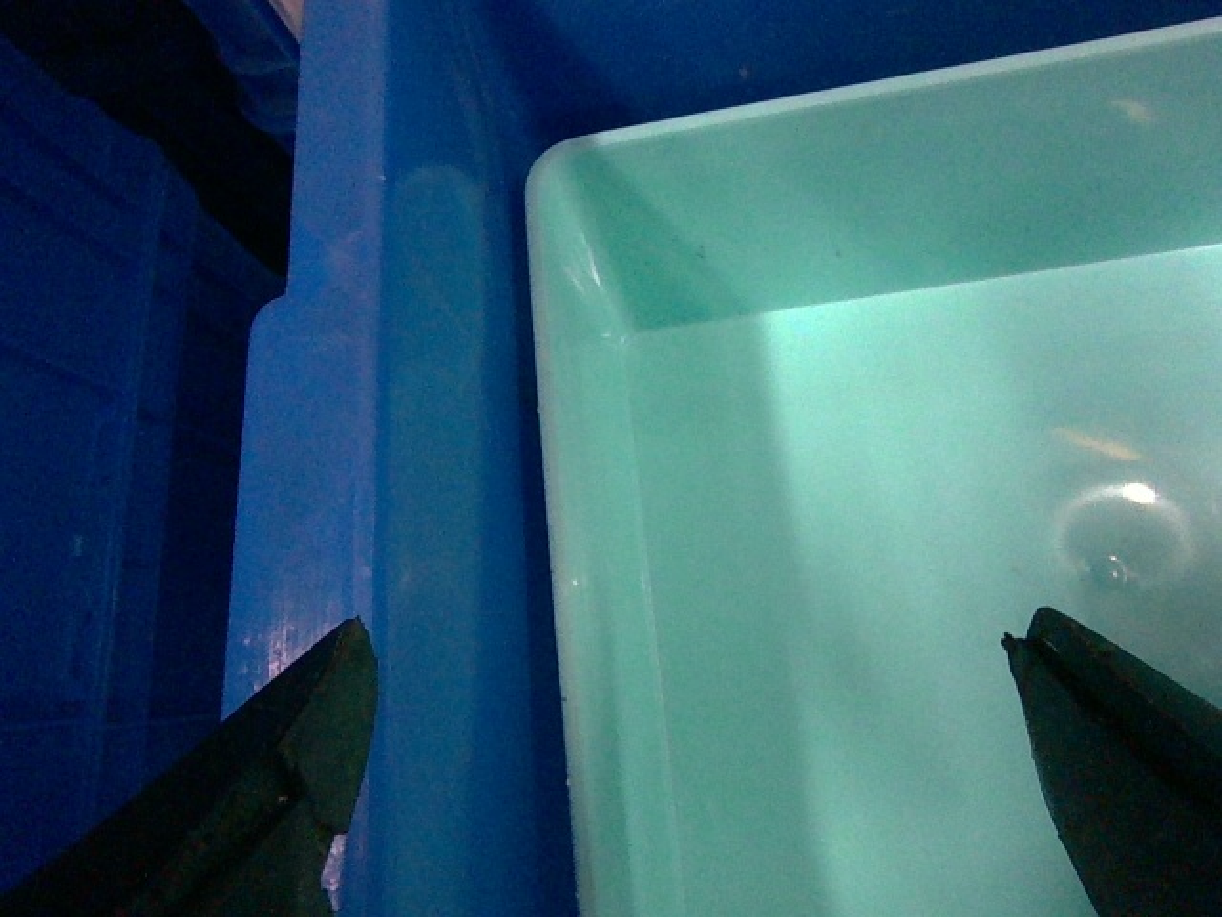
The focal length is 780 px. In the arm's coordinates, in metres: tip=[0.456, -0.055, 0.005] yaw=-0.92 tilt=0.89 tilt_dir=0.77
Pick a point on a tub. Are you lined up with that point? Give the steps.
Tub: at (917, 480)
Spot straight below the gripper: (740, 710)
Offset right in the image ≈ 0.058 m
Offset up in the image ≈ 0.065 m
Image right, in the arm's axes = (cos(yaw), sin(yaw)) = (cos(-0.92), sin(-0.92)) = (0.606, -0.796)
Image up, in the arm's axes = (-sin(yaw), cos(yaw)) = (0.796, 0.606)
Move = offset right × image right + offset up × image up = 0.058 × (0.606, -0.796) + 0.065 × (0.796, 0.606) = (0.087, -0.007) m
Target = tip + move = (0.456, -0.055) + (0.087, -0.007) = (0.543, -0.062) m
Length of the move = √(0.087² + (-0.007)²) = 0.087 m
Lined up (within 0.02 m)? 0.087 ≥ 0.02, so no
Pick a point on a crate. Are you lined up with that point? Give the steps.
Crate: at (422, 480)
Spot straight below the gripper: (740, 710)
Offset right in the image ≈ -0.043 m
Offset up in the image ≈ 0.029 m
Image right, in the arm's axes = (cos(yaw), sin(yaw)) = (cos(-0.92), sin(-0.92)) = (0.606, -0.796)
Image up, in the arm's axes = (-sin(yaw), cos(yaw)) = (0.796, 0.606)
Move = offset right × image right + offset up × image up = -0.043 × (0.606, -0.796) + 0.029 × (0.796, 0.606) = (-0.003, 0.052) m
Target = tip + move = (0.456, -0.055) + (-0.003, 0.052) = (0.453, -0.003) m
Length of the move = √((-0.003)² + 0.052²) = 0.052 m
Lined up (within 0.02 m)? 0.052 ≥ 0.02, so no
